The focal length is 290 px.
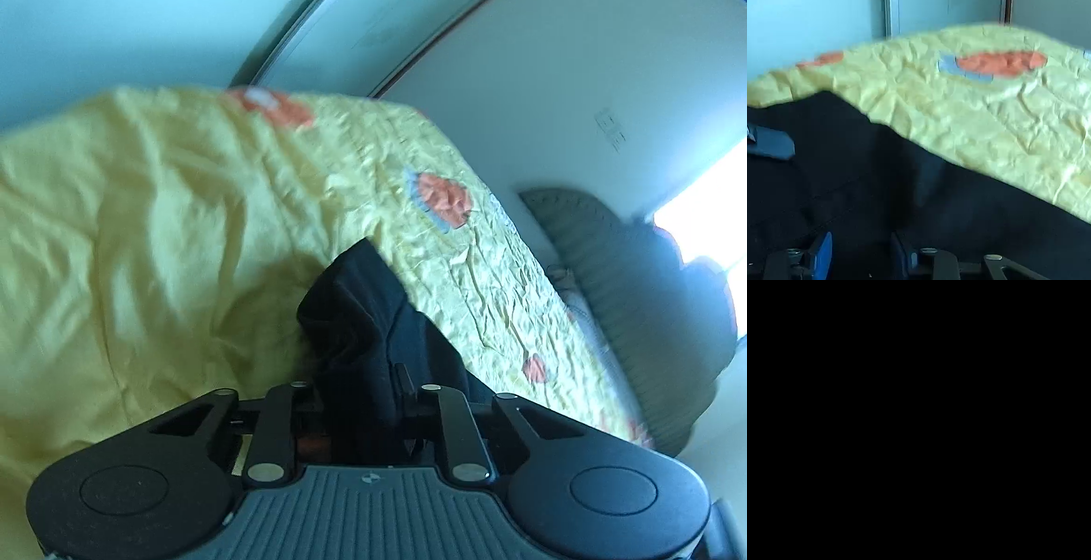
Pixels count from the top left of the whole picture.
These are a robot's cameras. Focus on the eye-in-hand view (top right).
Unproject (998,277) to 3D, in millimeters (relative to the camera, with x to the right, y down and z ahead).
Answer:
(24, 38, 77)

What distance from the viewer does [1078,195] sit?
0.21 meters

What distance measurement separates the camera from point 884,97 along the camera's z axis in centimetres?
29.9

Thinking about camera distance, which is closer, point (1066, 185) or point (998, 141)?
point (1066, 185)

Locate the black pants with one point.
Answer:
(849, 177)

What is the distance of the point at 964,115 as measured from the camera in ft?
0.93

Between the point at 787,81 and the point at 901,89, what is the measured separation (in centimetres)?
13.4

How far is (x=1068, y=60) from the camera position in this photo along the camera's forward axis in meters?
0.49

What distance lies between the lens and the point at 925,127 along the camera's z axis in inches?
10.31

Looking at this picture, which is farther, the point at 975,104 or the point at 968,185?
the point at 975,104

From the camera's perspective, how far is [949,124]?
0.27m

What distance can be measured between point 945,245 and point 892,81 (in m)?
0.23

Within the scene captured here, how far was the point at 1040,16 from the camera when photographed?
4.172ft

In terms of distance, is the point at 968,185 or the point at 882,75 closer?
the point at 968,185

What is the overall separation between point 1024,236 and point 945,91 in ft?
0.66

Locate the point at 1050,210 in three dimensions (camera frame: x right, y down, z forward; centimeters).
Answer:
(9.0, 4.4, 18.1)

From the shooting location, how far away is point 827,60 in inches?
14.61

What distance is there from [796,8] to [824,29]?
0.11m

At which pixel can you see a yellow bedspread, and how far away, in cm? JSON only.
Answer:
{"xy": [1023, 110], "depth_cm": 30.5}
